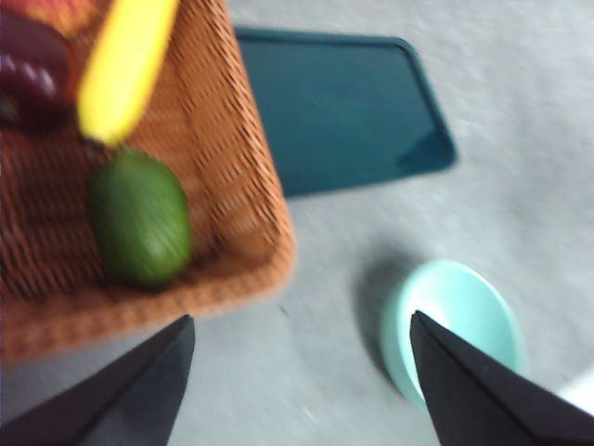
Figure out the length of the dark-green avocado. Roughly 0.087 m.
Which is nearest the camera out of the dark-green avocado and the banana? It looks like the dark-green avocado is nearer.
Estimate the true distance between the brown wicker basket at (237, 190) and the dark-green avocado at (141, 217). Roughly 0.075 m.
How far is the brown wicker basket from where the picture was taken? 0.292 m.
